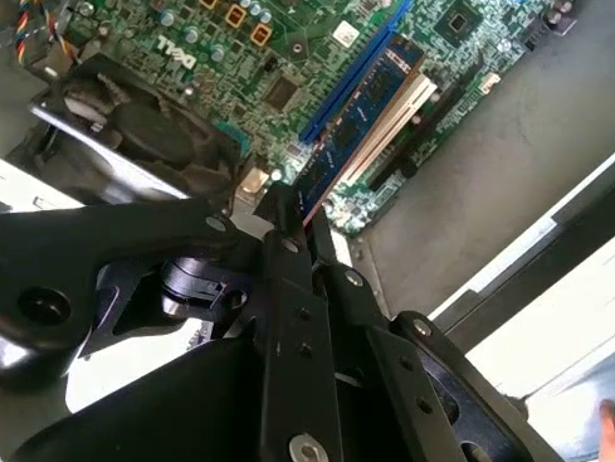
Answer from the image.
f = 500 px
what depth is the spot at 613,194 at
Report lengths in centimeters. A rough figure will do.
Looks like 20 cm.
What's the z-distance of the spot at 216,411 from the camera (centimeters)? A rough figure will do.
Approximately 7 cm.
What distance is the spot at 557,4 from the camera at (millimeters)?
Roughly 308 mm from the viewpoint.
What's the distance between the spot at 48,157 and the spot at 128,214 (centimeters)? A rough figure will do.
13 cm or so.
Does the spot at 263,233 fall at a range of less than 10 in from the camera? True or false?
True
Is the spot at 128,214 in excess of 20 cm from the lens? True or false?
False
